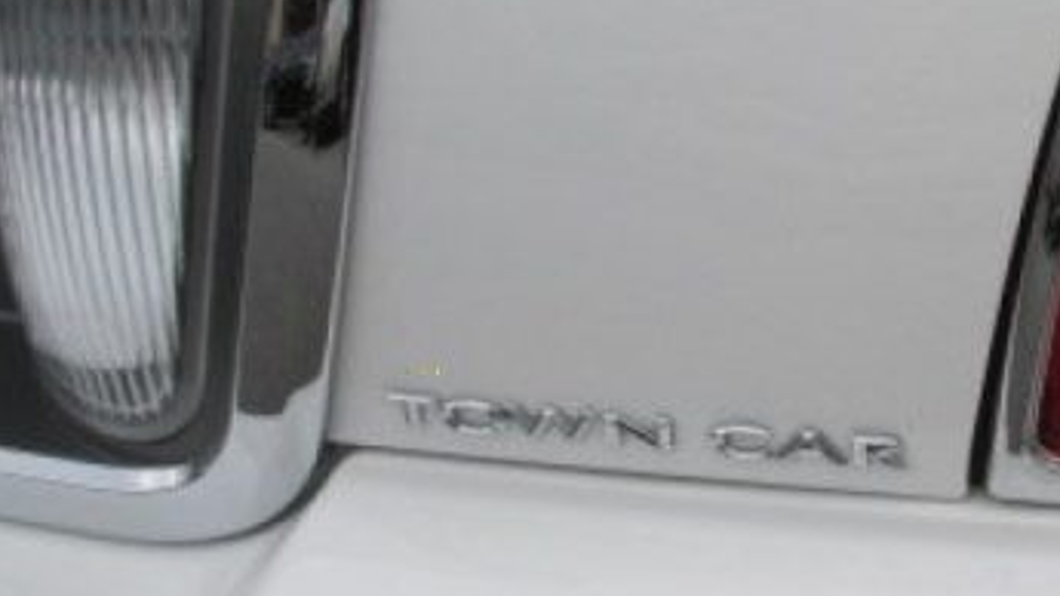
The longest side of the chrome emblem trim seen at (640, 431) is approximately 6.7 inches.
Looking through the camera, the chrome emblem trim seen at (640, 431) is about 45.7 inches away.
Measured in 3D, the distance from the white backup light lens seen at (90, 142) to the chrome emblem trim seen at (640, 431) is 8.1 inches.
